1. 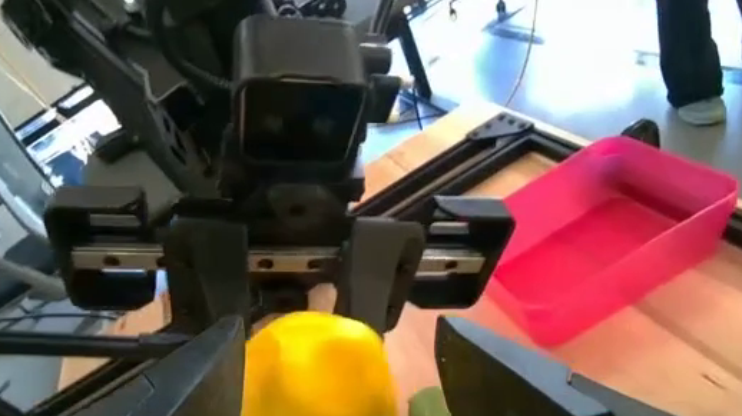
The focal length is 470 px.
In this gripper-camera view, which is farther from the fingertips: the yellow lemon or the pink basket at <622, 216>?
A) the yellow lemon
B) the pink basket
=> B)
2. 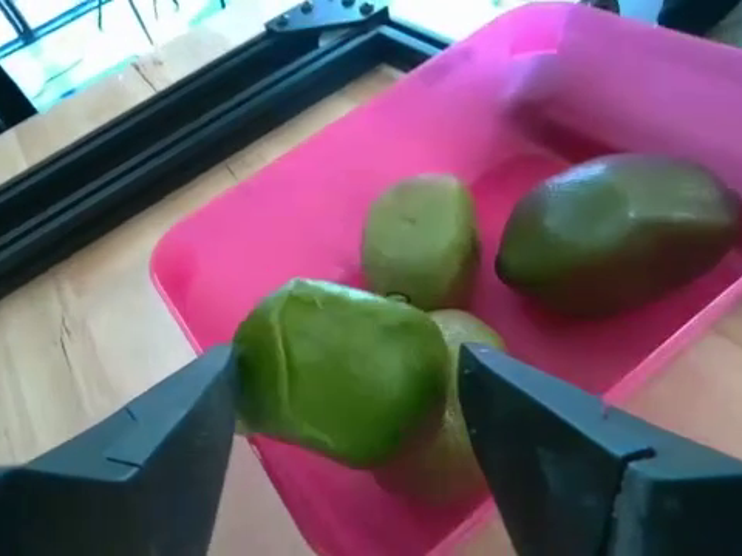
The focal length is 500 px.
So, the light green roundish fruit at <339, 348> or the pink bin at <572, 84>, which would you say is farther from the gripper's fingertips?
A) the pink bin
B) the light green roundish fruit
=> A)
